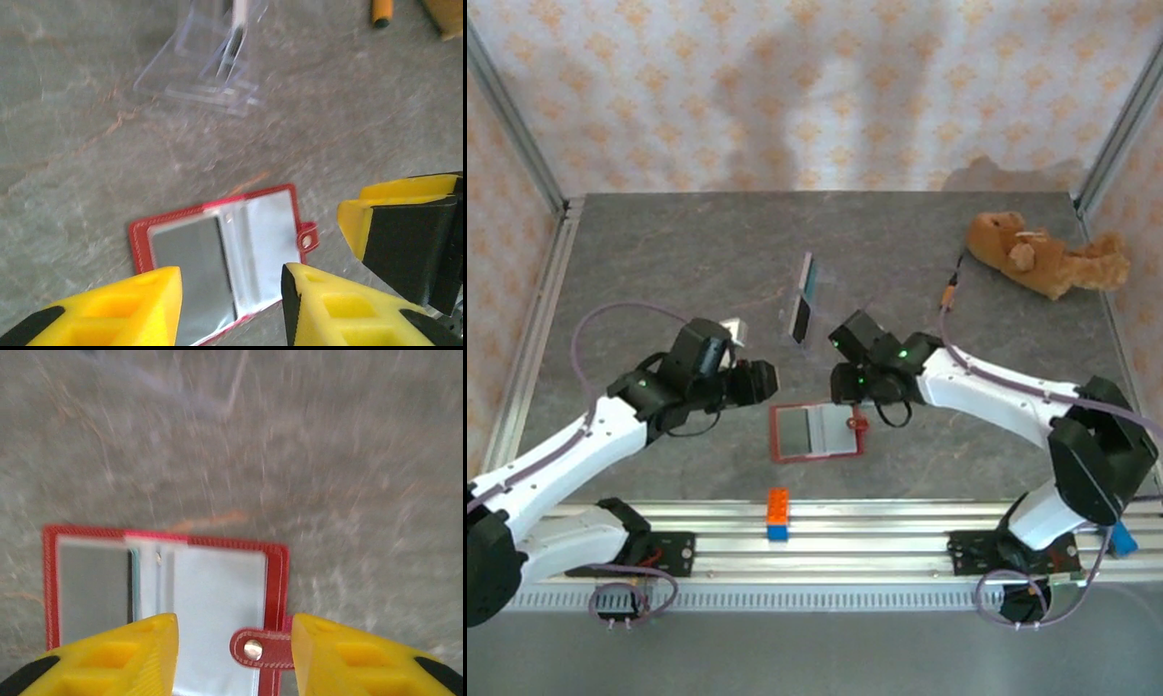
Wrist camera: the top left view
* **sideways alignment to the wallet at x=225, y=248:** left: 0.005 meters
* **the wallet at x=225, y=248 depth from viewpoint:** 0.226 meters
